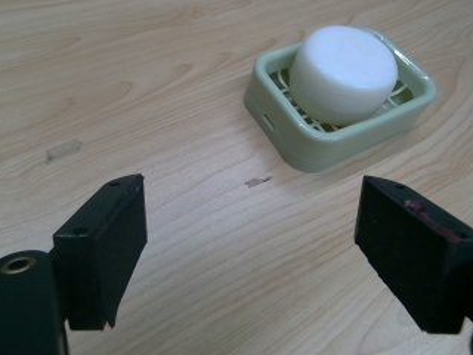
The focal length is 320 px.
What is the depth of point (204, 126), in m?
0.226
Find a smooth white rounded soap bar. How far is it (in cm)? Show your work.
Position in the image: (343, 70)
Opposite edges: (297, 53), (387, 98)
Apparent size = sqrt((387 - 297)**2 + (98 - 53)**2) = 101 px
Real size ~ 6.3 cm
Depth = focal length * real size / apparent size = 320 * 6.3 / 101 = 20.0 cm
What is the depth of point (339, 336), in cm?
16.8
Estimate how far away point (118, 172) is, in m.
0.200
